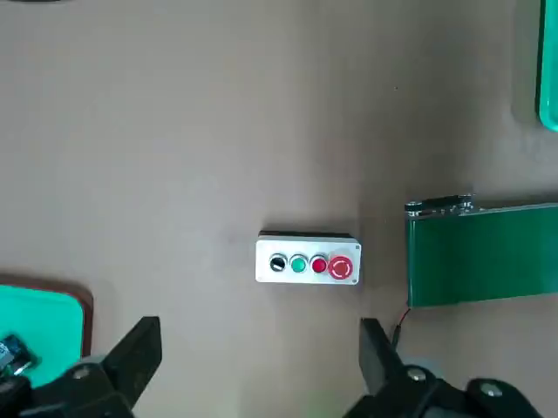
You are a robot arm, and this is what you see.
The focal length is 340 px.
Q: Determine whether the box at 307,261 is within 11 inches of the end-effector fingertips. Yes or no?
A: no
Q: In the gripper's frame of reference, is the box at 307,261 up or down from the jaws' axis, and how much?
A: 2.9 inches down
